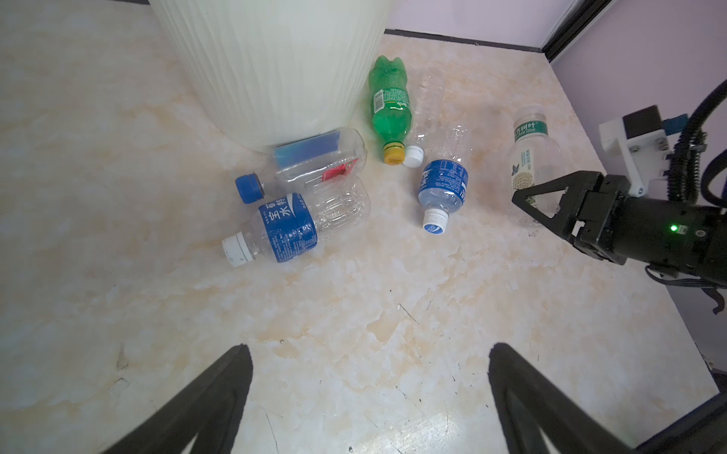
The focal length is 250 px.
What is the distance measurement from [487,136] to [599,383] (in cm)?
39.8

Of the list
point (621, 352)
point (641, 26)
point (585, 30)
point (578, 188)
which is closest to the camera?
point (578, 188)

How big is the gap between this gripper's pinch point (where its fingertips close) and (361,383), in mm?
230

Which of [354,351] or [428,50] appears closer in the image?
[354,351]

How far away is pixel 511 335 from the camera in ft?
1.160

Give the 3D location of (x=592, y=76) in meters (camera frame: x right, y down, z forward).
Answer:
(0.531, -0.308, 0.598)

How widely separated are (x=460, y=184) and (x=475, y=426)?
0.277 m

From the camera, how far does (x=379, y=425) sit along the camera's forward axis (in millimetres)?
277

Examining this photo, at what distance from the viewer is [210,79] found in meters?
0.247

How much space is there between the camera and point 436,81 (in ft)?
1.578

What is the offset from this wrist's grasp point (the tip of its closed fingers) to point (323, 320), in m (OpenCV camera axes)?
(-0.051, 0.064, 0.204)

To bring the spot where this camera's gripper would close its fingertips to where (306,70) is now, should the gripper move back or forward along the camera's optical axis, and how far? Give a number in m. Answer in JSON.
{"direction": "forward", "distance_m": 0.136}

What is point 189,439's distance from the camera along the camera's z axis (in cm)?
6.6

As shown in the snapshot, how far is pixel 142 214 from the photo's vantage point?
28.5 cm

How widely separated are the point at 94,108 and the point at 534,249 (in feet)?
2.096

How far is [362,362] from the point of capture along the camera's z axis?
11.57 inches

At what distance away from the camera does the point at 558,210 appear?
0.893 feet

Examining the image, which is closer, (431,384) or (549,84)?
(431,384)

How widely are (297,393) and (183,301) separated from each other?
152mm

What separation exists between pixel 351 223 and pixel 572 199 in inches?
9.38

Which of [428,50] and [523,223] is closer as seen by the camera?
[523,223]

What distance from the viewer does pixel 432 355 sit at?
31.7 centimetres

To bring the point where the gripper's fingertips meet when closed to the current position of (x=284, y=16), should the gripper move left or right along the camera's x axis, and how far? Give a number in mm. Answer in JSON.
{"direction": "left", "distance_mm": 59}

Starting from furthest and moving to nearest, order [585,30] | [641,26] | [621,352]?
[585,30] → [641,26] → [621,352]

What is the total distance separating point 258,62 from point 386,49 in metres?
0.348

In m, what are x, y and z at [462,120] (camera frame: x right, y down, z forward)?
(0.176, -0.167, 0.474)

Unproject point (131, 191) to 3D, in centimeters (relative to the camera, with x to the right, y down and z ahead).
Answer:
(-27.1, -2.6, 28.9)
